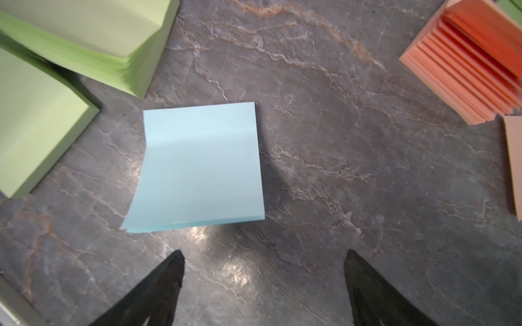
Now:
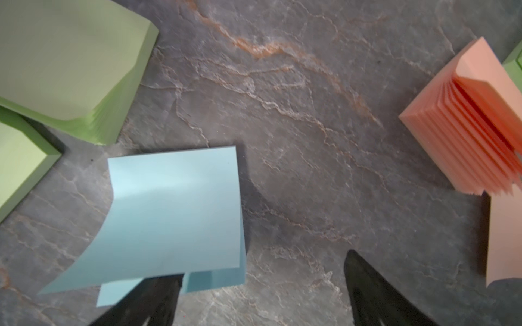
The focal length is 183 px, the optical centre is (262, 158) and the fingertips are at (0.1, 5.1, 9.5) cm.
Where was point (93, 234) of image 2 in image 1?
[126, 181]
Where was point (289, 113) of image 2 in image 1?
[295, 63]
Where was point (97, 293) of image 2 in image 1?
[127, 238]
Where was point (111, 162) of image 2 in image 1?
[145, 114]
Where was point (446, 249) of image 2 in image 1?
[468, 186]
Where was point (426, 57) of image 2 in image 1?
[418, 4]
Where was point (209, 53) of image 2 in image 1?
[221, 17]
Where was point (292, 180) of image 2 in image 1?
[303, 123]
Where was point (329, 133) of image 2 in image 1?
[334, 78]
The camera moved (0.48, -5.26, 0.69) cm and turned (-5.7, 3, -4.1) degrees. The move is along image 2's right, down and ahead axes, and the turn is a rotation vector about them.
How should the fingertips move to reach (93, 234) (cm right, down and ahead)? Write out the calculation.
In image 1: (126, 181)
Lens distortion: small
With the camera's turn undone = (126, 181) rotated by (5.7, -3, 4.1) degrees = (111, 153)
Shift in y = 153 - 234 = -81 px
Pixels from centre = 153 - 158 = -5 px
Depth = (focal length * move down - pixels from centre * move ahead) / shift = (183 * (-5.26) - (-5) * 0.69) / (-81) = (-962.58 - (-3.45)) / (-81) = -959.13 / (-81) = 11.8 cm
Right of the camera ≈ -10.9 cm
Down from the camera ≈ 4.6 cm
From the fingertips = (right, down, depth) - fingertips = (-10.9, 4.6, 11.8) - (0.1, 5.1, 9.5) = (-11.0, -0.5, 2.3) cm
If I closed now, would that point be between the fingertips? no
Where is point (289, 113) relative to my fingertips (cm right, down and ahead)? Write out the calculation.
In image 1: (295, 63)
Lens distortion: small
With the camera's turn undone = (295, 63) rotated by (5.7, -3, 4.1) degrees = (295, 42)
Shift in y = 42 - 113 = -71 px
Pixels from centre = 42 - 158 = -116 px
Depth = (focal length * move down - pixels from centre * move ahead) / shift = (183 * (-5.26) - (-116) * 0.69) / (-71) = (-962.58 - (-80.04)) / (-71) = -882.54 / (-71) = 12.4 cm
Right of the camera ≈ 1.9 cm
Down from the camera ≈ -2.8 cm
From the fingertips = (right, down, depth) - fingertips = (1.9, -2.8, 12.4) - (0.1, 5.1, 9.5) = (1.8, -7.9, 2.9) cm
If I closed now, would that point be between the fingertips? no
